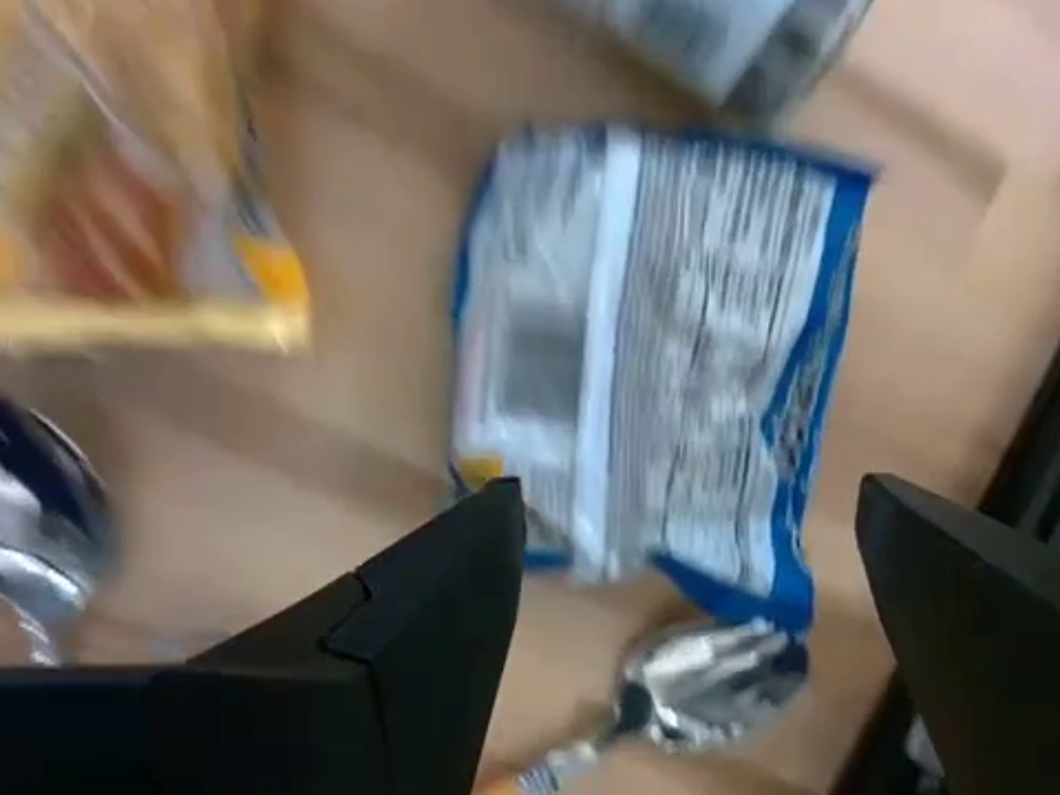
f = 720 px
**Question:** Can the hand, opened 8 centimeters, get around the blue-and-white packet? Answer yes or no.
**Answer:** no

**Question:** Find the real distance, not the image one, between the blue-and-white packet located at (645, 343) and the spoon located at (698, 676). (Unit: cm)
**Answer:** about 10.7 centimeters

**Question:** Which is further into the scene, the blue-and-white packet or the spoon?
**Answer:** the spoon

